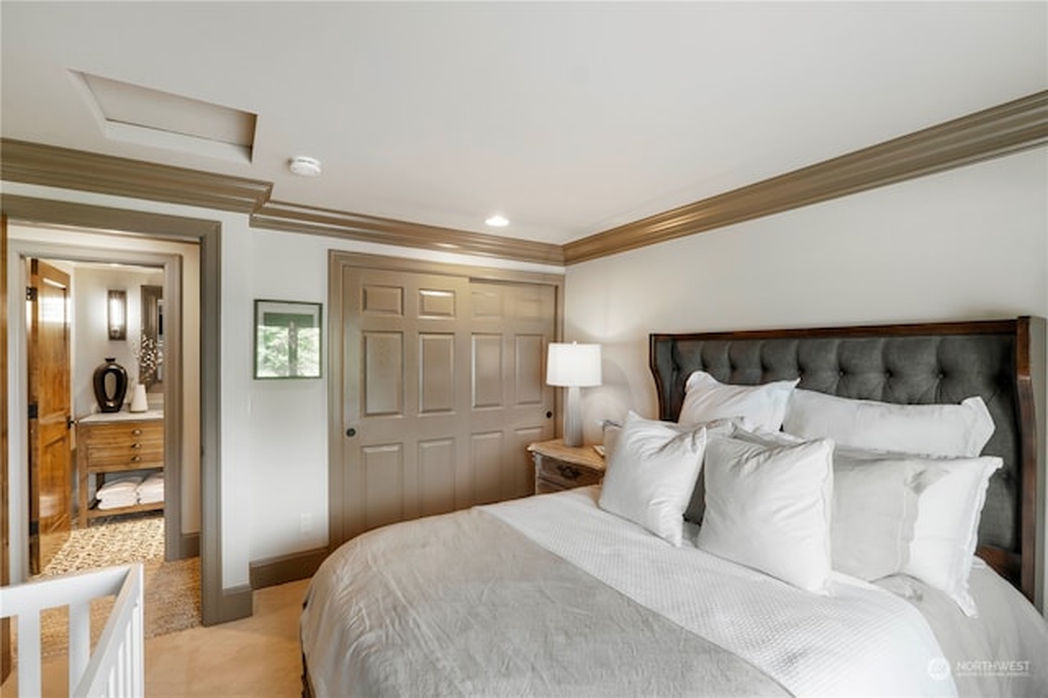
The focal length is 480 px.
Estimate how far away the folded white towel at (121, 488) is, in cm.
393.7
